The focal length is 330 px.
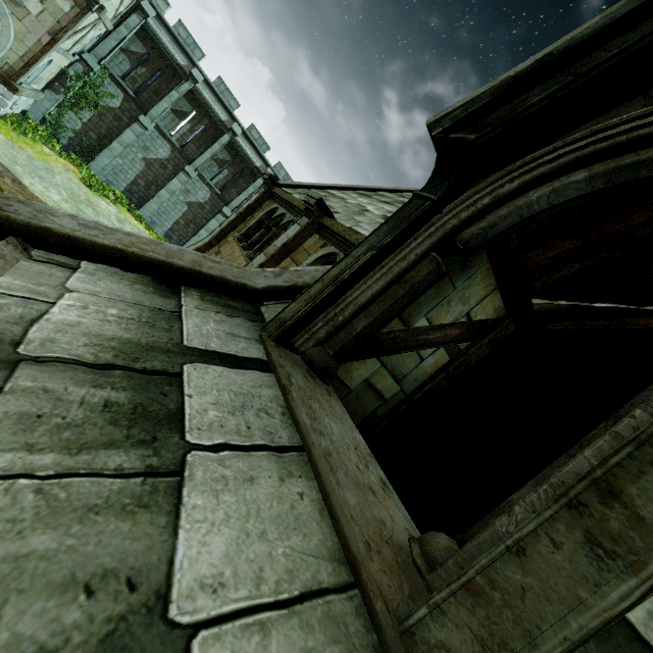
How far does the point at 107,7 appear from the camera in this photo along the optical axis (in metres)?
16.8

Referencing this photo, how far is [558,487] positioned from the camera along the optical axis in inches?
53.0

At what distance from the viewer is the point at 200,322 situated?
264 centimetres

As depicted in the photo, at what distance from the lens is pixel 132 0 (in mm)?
18344

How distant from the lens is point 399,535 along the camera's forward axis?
1721 mm

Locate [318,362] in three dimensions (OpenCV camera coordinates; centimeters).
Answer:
(-6, 30, 274)

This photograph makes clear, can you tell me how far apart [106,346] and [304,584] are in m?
1.65

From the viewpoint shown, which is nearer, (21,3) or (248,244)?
(248,244)

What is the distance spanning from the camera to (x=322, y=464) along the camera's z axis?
5.75 ft

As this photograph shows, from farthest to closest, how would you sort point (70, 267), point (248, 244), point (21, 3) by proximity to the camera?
point (21, 3) → point (248, 244) → point (70, 267)

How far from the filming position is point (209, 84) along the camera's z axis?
868 inches

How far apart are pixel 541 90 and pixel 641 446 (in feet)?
8.56

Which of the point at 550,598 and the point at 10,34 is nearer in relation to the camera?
the point at 550,598

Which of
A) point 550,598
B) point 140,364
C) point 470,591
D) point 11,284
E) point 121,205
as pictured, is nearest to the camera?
point 550,598

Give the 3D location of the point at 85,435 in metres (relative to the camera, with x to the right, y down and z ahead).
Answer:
(-1.03, 0.46, 1.39)

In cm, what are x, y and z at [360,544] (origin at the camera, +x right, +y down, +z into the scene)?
(15, 95, 143)

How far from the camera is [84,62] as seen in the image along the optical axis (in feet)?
62.7

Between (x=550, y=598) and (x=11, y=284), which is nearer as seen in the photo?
(x=550, y=598)

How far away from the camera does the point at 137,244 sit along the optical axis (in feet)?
9.81

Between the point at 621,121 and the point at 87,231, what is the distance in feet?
13.7

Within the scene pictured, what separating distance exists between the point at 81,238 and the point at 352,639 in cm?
313

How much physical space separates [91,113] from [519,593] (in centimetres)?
2841

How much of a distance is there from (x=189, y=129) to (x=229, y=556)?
2790 centimetres
